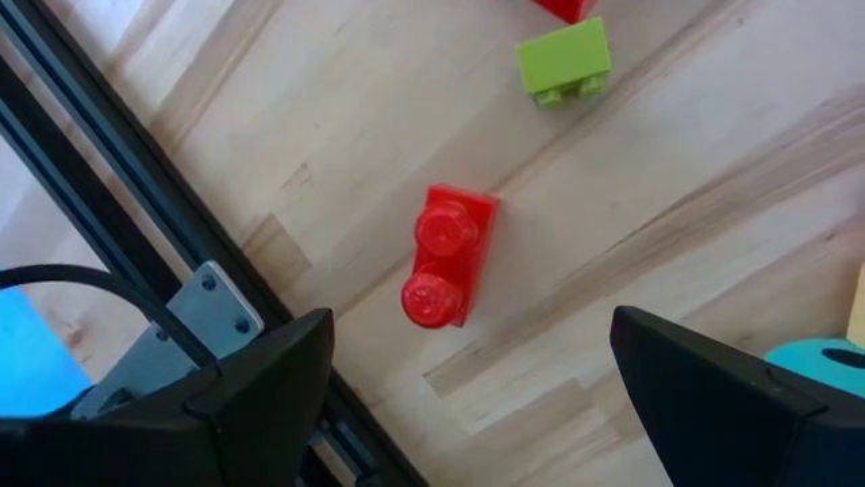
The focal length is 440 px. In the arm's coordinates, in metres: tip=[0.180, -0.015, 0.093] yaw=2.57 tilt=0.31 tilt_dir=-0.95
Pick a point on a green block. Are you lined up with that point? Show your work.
Green block: at (565, 65)
Where the gripper would land: (522, 235)
Error right in the image ≈ 0.016 m
Error up in the image ≈ 0.072 m
Image right, in the arm's axes = (cos(yaw), sin(yaw)) = (cos(2.57), sin(2.57)) = (-0.841, 0.541)
Image up, in the arm's axes = (-sin(yaw), cos(yaw)) = (-0.541, -0.841)
Move = error right × image right + error up × image up = 0.016 × (-0.841, 0.541) + 0.072 × (-0.541, -0.841) = (-0.052, -0.052) m
Goal = tip + move = (0.180, -0.015) + (-0.052, -0.052) = (0.128, -0.067) m
Distance to move = √((-0.052)² + (-0.052)²) = 0.074 m
Lined up (within 0.02 m)? 0.074 ≥ 0.02, so no
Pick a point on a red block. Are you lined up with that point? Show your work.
Red block: at (457, 215)
Where the gripper would land: (522, 235)
Error right in the image ≈ -0.024 m
Error up in the image ≈ 0.015 m
Image right, in the arm's axes = (cos(yaw), sin(yaw)) = (cos(2.57), sin(2.57)) = (-0.841, 0.541)
Image up, in the arm's axes = (-sin(yaw), cos(yaw)) = (-0.541, -0.841)
Move = error right × image right + error up × image up = -0.024 × (-0.841, 0.541) + 0.015 × (-0.541, -0.841) = (0.012, -0.026) m
Goal = tip + move = (0.180, -0.015) + (0.012, -0.026) = (0.192, -0.041) m
Distance to move = √(0.012² + (-0.026)²) = 0.029 m
Lined up (within 0.02 m)? 0.029 ≥ 0.02, so no
